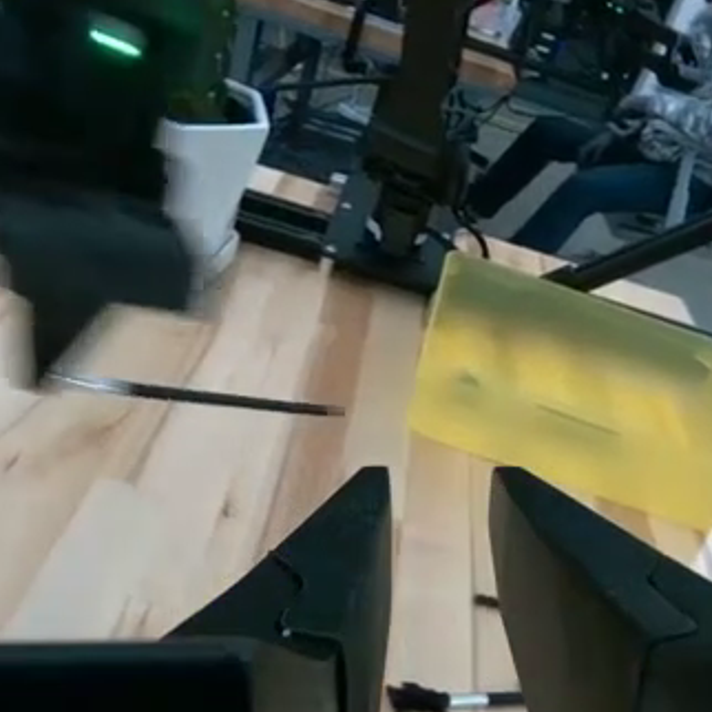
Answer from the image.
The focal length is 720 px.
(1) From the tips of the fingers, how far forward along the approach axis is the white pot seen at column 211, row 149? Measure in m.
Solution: 0.427 m
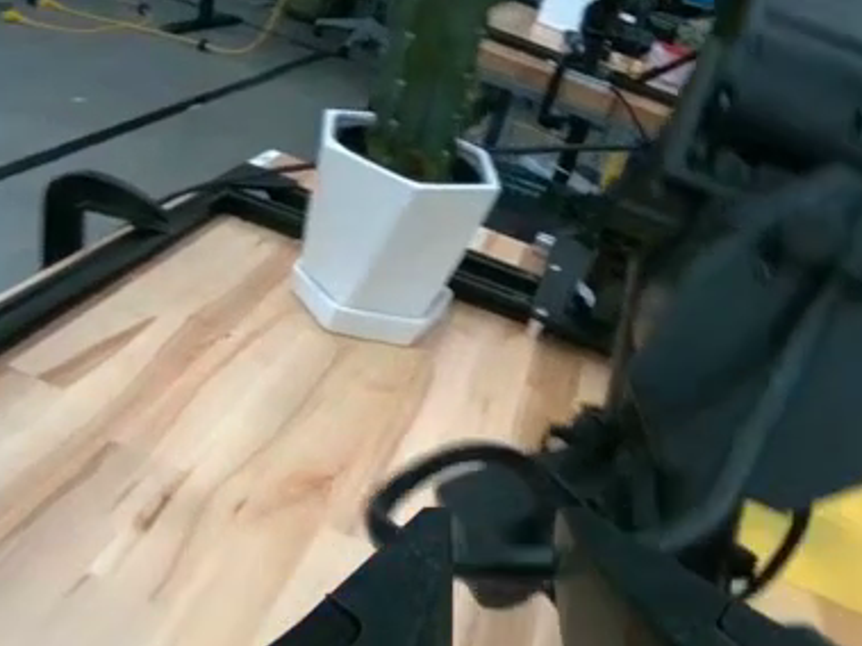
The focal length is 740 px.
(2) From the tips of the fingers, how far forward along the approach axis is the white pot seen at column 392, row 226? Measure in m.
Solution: 0.434 m
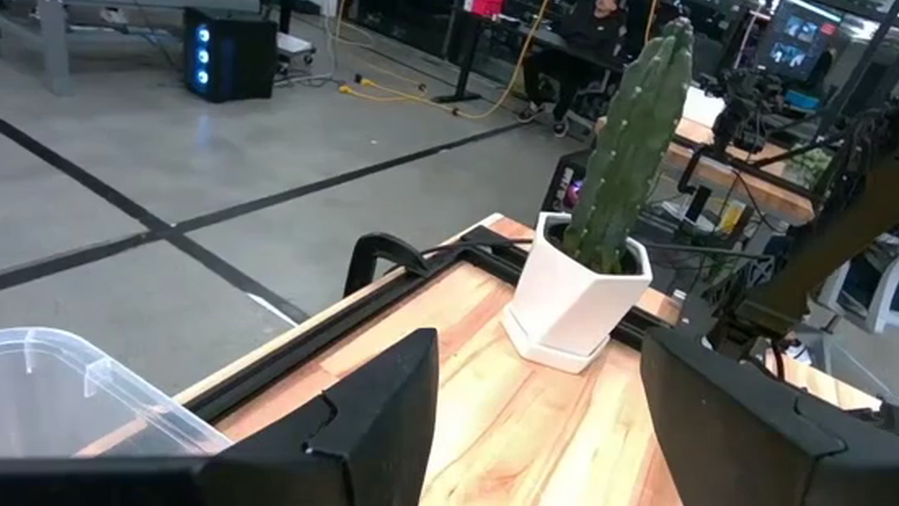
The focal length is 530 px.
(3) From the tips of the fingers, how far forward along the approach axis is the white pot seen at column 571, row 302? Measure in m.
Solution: 0.408 m
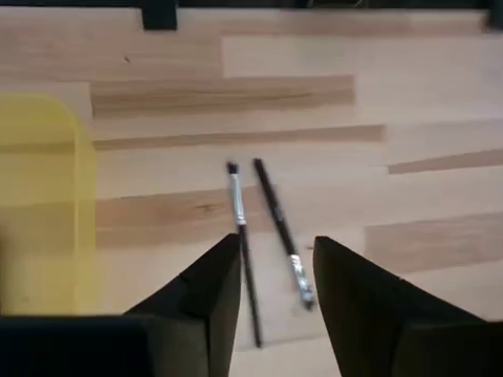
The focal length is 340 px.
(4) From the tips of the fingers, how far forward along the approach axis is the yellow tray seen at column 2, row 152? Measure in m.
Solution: 0.139 m
